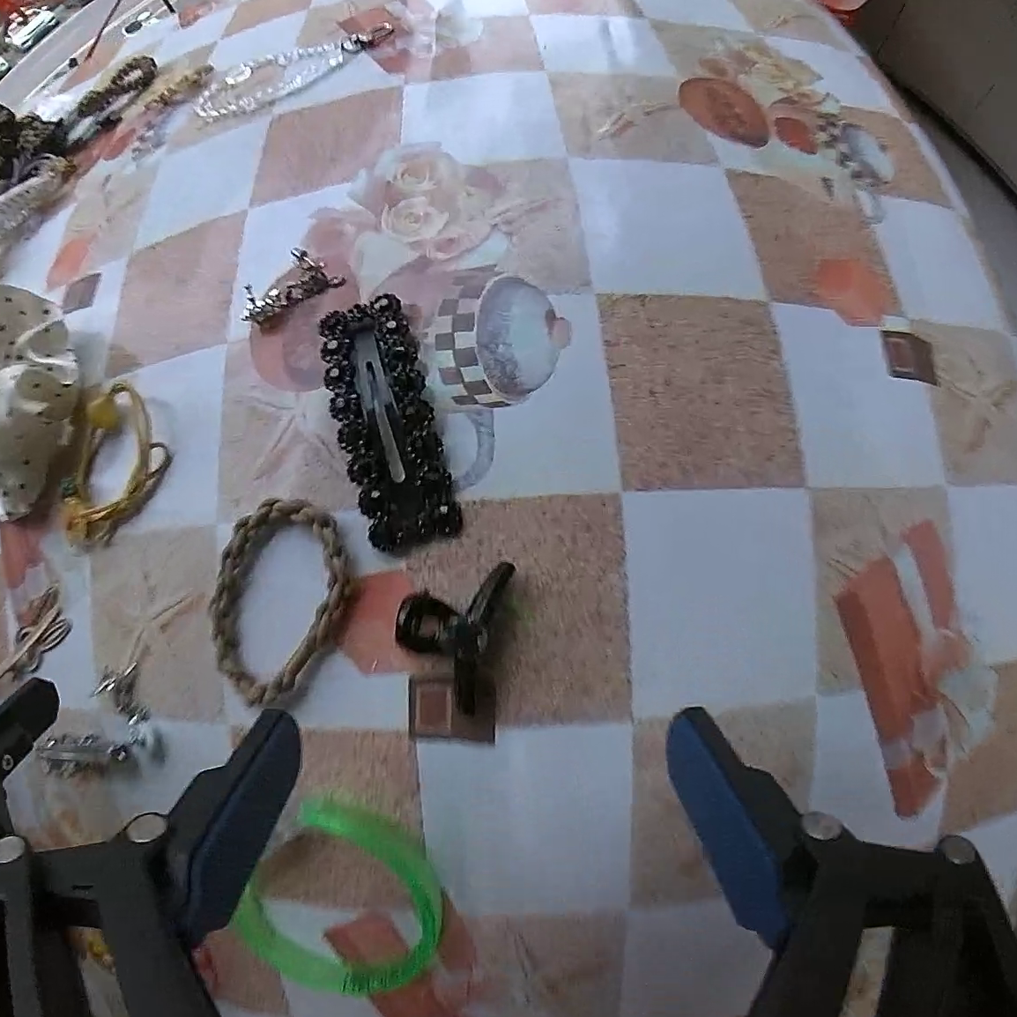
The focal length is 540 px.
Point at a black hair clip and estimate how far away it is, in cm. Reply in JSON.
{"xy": [430, 626], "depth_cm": 15.2}
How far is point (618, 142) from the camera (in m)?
0.156
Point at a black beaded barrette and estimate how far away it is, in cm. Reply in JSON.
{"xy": [390, 442], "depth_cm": 15.3}
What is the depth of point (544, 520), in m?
0.154
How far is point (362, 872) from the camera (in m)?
0.155
